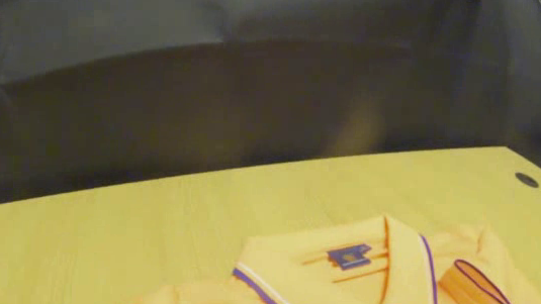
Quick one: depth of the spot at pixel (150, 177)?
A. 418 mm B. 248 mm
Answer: A
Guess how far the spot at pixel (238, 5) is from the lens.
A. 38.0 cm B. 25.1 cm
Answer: A
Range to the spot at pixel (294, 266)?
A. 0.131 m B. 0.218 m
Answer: B
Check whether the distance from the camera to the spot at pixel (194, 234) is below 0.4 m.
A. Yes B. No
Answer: A
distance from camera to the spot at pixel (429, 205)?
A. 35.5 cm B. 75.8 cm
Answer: A
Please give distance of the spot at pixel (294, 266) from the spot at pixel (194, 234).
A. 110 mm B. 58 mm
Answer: A
